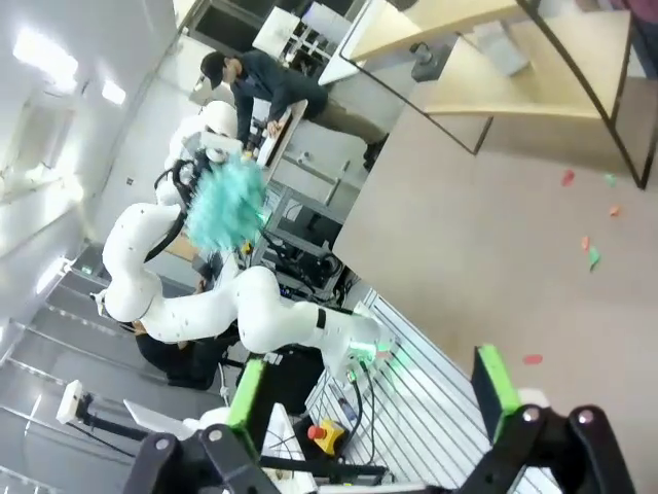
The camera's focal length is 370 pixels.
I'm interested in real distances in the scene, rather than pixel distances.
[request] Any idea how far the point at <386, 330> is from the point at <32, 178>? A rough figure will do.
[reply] 334 centimetres
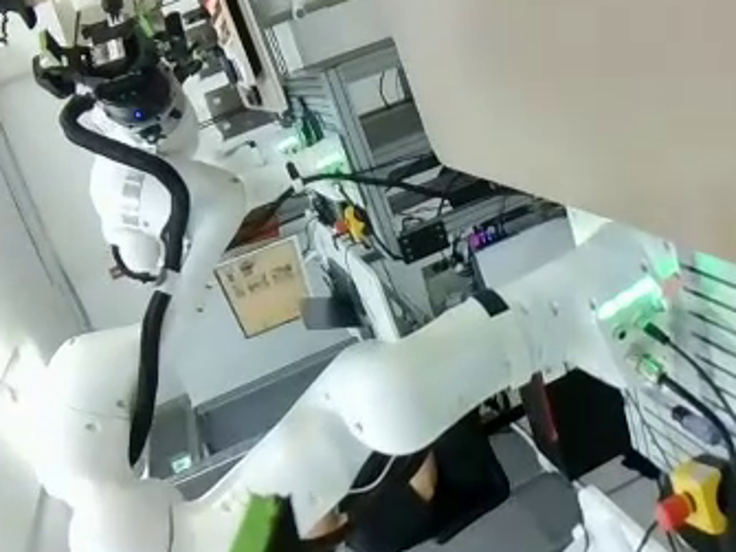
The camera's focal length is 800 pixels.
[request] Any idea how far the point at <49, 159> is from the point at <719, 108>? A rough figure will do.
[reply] 483 centimetres
